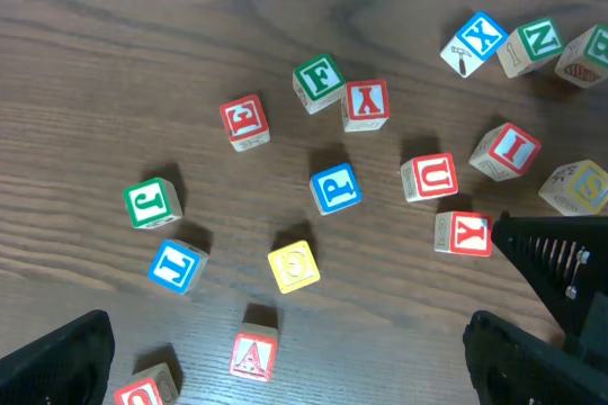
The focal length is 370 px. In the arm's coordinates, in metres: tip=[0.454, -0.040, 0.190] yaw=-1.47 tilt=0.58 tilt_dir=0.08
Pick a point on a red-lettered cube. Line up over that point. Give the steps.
Red-lettered cube: at (241, 113)
Where the gripper would land: (280, 278)
Offset right in the picture ≈ -0.030 m
Offset up in the picture ≈ 0.121 m
Picture right, in the arm's axes = (cos(yaw), sin(yaw)) = (cos(-1.47), sin(-1.47)) = (0.101, -0.995)
Picture up, in the arm's axes = (-sin(yaw), cos(yaw)) = (0.995, 0.101)
Move = offset right × picture right + offset up × picture up = -0.030 × (0.101, -0.995) + 0.121 × (0.995, 0.101) = (0.117, 0.042) m
Target = tip + move = (0.454, -0.040) + (0.117, 0.042) = (0.571, 0.002) m
Length of the move = √(0.117² + 0.042²) = 0.124 m
Already lined up (within 0.02 m)? 0.124 ≥ 0.02, so no
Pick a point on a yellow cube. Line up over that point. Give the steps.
Yellow cube: at (291, 259)
Where the gripper would land: (280, 278)
Offset right in the picture ≈ 0.007 m
Offset up in the picture ≈ 0.013 m
Picture right, in the arm's axes = (cos(yaw), sin(yaw)) = (cos(-1.47), sin(-1.47)) = (0.101, -0.995)
Picture up, in the arm's axes = (-sin(yaw), cos(yaw)) = (0.995, 0.101)
Move = offset right × picture right + offset up × picture up = 0.007 × (0.101, -0.995) + 0.013 × (0.995, 0.101) = (0.014, -0.006) m
Target = tip + move = (0.454, -0.040) + (0.014, -0.006) = (0.468, -0.046) m
Length of the move = √(0.014² + (-0.006)²) = 0.015 m
Already lined up (within 0.02 m)? 0.015 < 0.02, so yes
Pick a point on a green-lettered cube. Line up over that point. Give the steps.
Green-lettered cube: at (151, 196)
Where the gripper would land: (280, 278)
Offset right in the picture ≈ -0.095 m
Offset up in the picture ≈ 0.058 m
Picture right, in the arm's axes = (cos(yaw), sin(yaw)) = (cos(-1.47), sin(-1.47)) = (0.101, -0.995)
Picture up, in the arm's axes = (-sin(yaw), cos(yaw)) = (0.995, 0.101)
Move = offset right × picture right + offset up × picture up = -0.095 × (0.101, -0.995) + 0.058 × (0.995, 0.101) = (0.048, 0.100) m
Target = tip + move = (0.454, -0.040) + (0.048, 0.100) = (0.502, 0.060) m
Length of the move = √(0.048² + 0.100²) = 0.111 m
Already lined up (within 0.02 m)? 0.111 ≥ 0.02, so no
